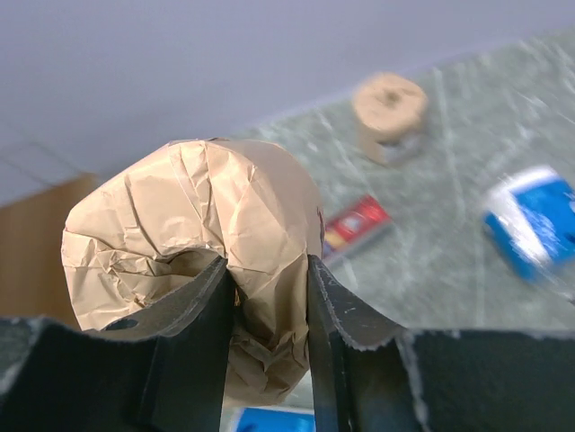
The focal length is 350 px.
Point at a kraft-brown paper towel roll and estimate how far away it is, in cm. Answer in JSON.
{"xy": [390, 103], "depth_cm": 53.2}
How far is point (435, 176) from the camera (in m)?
0.589
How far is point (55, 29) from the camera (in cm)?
47.4
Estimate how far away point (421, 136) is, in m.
0.626
